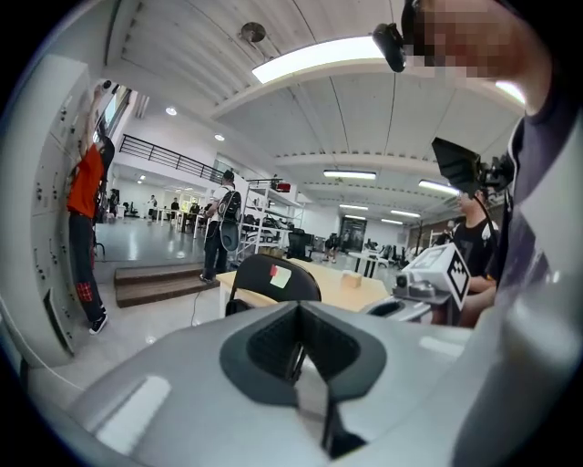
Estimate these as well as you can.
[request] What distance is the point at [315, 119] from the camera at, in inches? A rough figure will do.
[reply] Looks like 70in.
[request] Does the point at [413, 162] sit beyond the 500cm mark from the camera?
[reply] nope
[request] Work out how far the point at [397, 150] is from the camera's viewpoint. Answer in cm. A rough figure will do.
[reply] About 198cm.
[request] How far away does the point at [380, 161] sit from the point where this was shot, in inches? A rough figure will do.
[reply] The camera is 90in from the point at [380, 161].
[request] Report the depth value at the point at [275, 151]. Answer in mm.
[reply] It's roughly 2986mm from the lens.
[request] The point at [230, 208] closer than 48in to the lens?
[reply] nope
